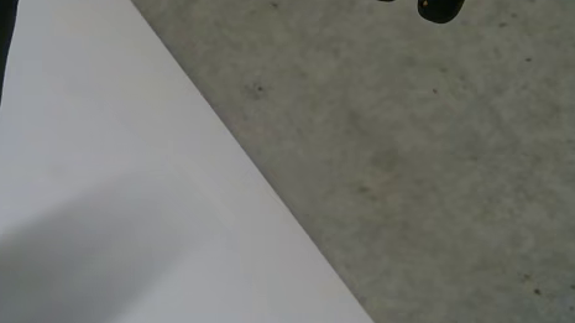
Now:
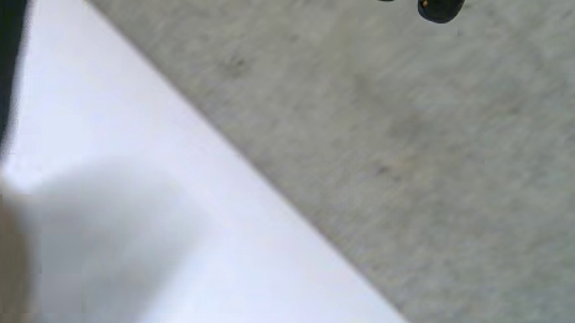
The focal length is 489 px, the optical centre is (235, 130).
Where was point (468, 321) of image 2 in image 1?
[416, 321]
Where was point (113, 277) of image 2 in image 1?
[132, 238]
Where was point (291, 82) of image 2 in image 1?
[298, 109]
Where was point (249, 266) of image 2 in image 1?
[233, 247]
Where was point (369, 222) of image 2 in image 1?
[346, 229]
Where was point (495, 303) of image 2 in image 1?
[440, 311]
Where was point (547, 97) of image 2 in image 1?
[500, 151]
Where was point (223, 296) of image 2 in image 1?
[206, 263]
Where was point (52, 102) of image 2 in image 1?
[110, 113]
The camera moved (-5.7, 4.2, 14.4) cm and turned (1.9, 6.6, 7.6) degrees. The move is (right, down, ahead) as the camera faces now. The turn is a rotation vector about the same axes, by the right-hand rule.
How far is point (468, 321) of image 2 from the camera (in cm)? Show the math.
Same point in image 1: (416, 321)
Lens distortion: small
Without the rotation = (416, 321) rotated by (-1.9, -6.6, -7.6) degrees = (380, 311)
Parallax in x = 380 - 468 = -88 px
Pixels from centre = 380 - 235 = 145 px
Depth = (focal length * move right - pixels from centre * move ahead) / parallax = (489 * (-5.7) - 145 * 14.4) / (-88) = (-2787.3 - 2088) / (-88) = -4875.3 / (-88) = 55.4 cm
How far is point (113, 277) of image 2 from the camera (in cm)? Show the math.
Same point in image 1: (132, 238)
Lens distortion: small
Without the rotation = (132, 238) rotated by (-1.9, -6.6, -7.6) degrees = (88, 276)
Parallax in x = 88 - 113 = -25 px
Pixels from centre = 88 - 235 = -147 px
Depth = (focal length * move right - pixels from centre * move ahead) / parallax = (489 * (-5.7) - (-147) * 14.4) / (-25) = (-2787.3 - (-2116.8)) / (-25) = -670.5 / (-25) = 26.8 cm
